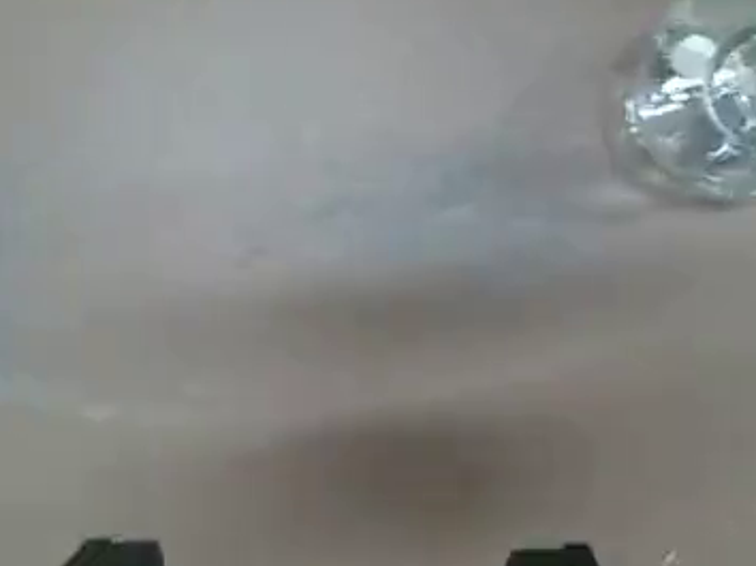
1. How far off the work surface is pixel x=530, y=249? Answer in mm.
Approx. 0 mm
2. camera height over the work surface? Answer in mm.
Approx. 340 mm
